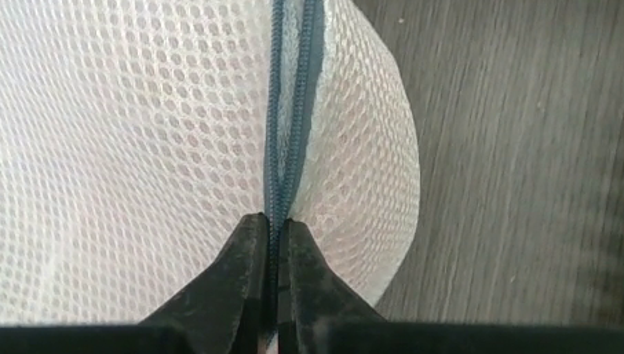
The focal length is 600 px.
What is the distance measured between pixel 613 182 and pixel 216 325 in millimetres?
212

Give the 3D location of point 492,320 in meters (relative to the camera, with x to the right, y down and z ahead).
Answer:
(0.075, 0.059, 0.253)

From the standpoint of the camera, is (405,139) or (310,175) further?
(405,139)

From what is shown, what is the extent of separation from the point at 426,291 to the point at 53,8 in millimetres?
184

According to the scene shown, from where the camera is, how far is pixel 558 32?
0.254 meters

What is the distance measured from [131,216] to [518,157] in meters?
0.165

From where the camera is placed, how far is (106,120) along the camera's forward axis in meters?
0.161

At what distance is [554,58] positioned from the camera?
254 mm

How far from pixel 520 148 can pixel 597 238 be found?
4.7cm

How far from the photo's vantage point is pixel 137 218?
16.6 centimetres

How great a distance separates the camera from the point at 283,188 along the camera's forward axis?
0.140m

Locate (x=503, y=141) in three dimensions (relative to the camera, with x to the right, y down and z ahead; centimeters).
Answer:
(8.1, -1.5, 25.7)

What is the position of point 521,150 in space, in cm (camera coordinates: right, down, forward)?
(8.8, -1.1, 25.5)

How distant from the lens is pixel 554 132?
0.826 feet

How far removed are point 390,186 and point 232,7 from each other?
0.069 meters

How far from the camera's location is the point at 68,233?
0.174 m

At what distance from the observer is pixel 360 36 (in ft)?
0.512

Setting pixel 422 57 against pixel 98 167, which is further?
pixel 422 57

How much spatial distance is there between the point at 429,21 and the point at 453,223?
91 mm

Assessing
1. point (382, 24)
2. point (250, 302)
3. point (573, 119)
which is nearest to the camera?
point (250, 302)

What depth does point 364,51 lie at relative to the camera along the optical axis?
0.157 meters

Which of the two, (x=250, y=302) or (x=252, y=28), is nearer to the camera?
(x=250, y=302)

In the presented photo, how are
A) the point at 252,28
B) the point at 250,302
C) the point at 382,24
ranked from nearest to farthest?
the point at 250,302 → the point at 252,28 → the point at 382,24
